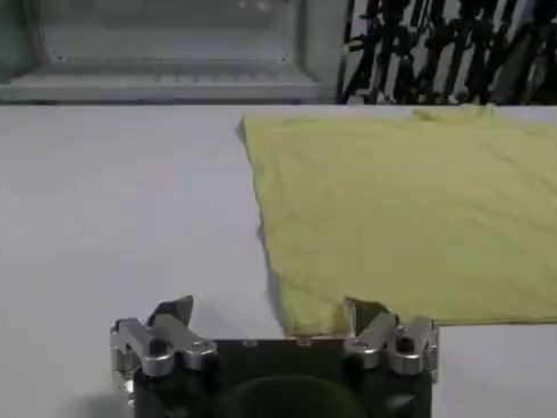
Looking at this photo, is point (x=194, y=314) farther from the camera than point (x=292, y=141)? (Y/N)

N

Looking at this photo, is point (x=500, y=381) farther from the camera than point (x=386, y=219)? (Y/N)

N

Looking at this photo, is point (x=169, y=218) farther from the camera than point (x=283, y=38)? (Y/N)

N

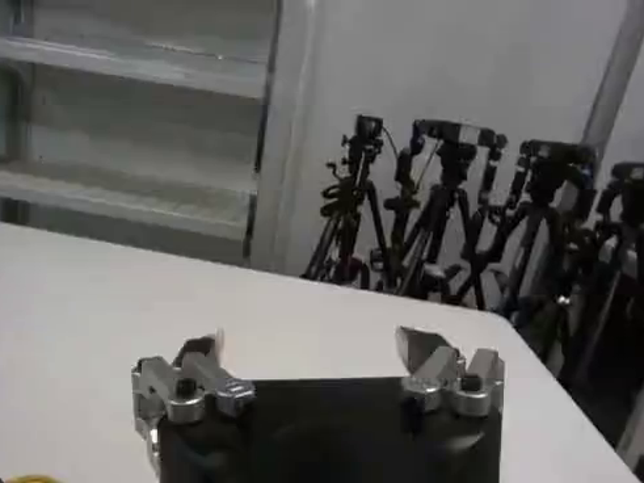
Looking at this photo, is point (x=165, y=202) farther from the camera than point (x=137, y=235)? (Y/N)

N

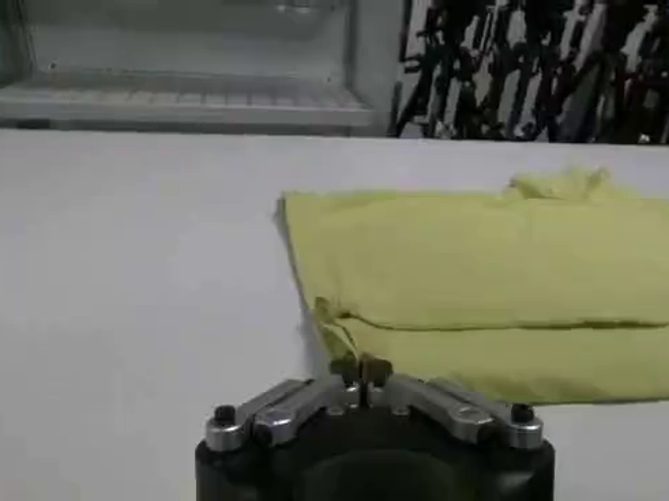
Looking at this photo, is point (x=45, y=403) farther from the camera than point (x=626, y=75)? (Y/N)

N

